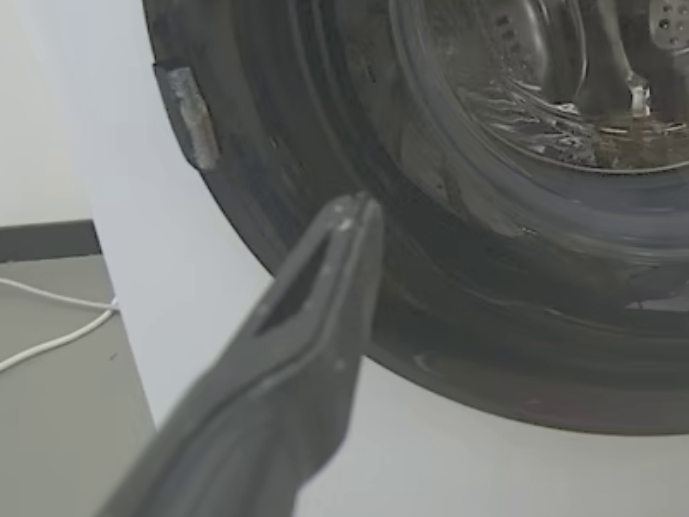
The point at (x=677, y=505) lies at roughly 22.2 inches from the camera.
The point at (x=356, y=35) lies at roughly 15.4 inches from the camera.
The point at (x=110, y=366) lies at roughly 40.3 inches from the camera.
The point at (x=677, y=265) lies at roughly 17.6 inches from the camera.
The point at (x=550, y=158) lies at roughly 17.9 inches from the camera.
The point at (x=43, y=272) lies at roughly 48.0 inches from the camera.
